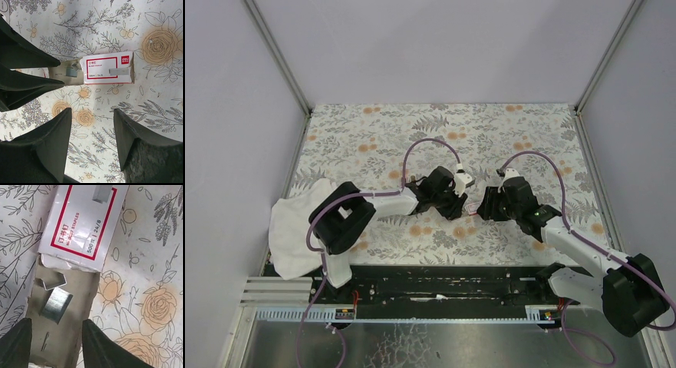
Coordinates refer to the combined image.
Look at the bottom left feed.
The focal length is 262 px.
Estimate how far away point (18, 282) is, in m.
0.155
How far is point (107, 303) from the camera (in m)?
0.169
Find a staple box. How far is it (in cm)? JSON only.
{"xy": [82, 210], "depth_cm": 14.5}
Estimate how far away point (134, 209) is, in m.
0.165
